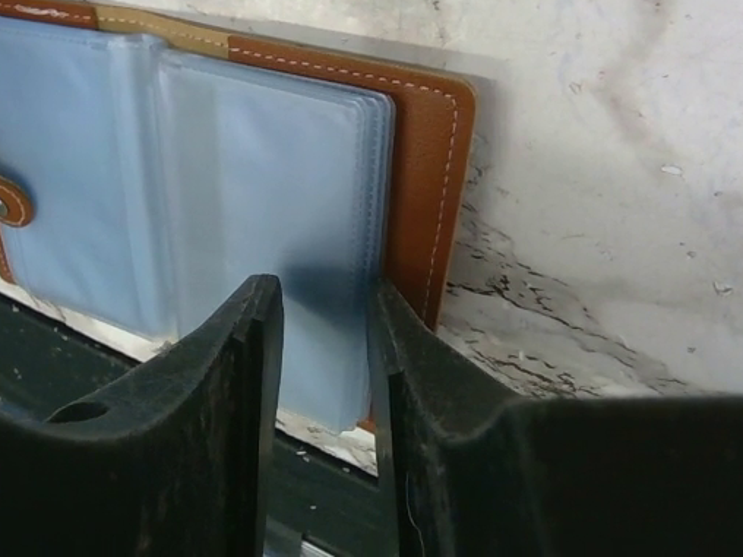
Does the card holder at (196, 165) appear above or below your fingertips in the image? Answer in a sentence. The card holder at (196, 165) appears above the fingertips in the image.
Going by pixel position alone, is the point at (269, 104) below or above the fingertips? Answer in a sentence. In the picture, the point at (269, 104) is above the fingertips.
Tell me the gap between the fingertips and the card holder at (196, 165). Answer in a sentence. It's 44 mm.
